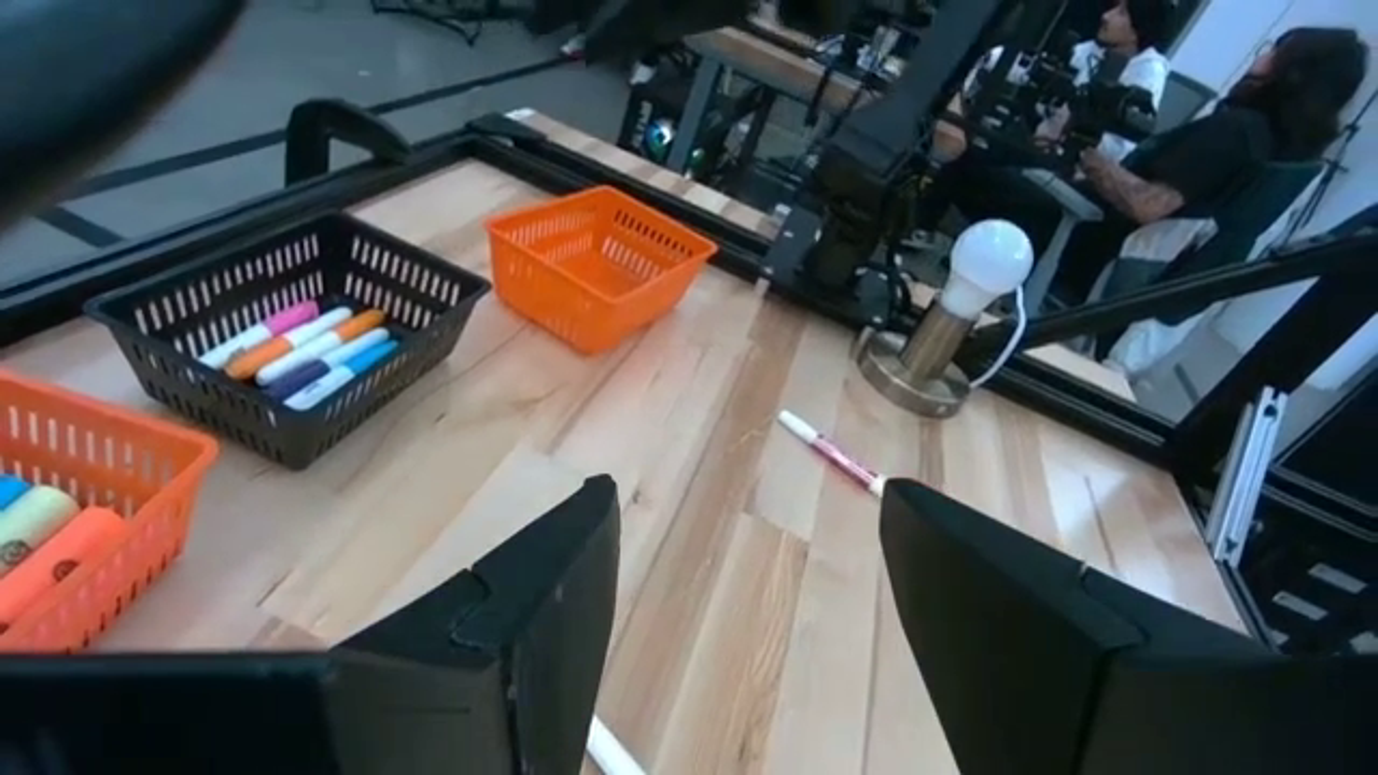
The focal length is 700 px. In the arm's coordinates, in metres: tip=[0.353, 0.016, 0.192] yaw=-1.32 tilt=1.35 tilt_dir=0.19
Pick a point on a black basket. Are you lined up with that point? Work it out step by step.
Black basket: pixel (336, 261)
Going straight down, the gripper lands: below the picture
Gap right in the picture ≈ -0.196 m
Gap up in the picture ≈ 0.315 m
Picture right, in the arm's axes = (cos(yaw), sin(yaw)) = (cos(-1.32), sin(-1.32)) = (0.248, -0.969)
Picture up, in the arm's axes = (-sin(yaw), cos(yaw)) = (0.969, 0.248)
Move = gap right × picture right + gap up × picture up = -0.196 × (0.248, -0.969) + 0.315 × (0.969, 0.248) = (0.257, 0.268) m
Goal = tip + move = (0.353, 0.016) + (0.257, 0.268) = (0.610, 0.284) m
Length of the move = √(0.257² + 0.268²) = 0.371 m
Lined up (within 0.02 m)? 0.371 ≥ 0.02, so no
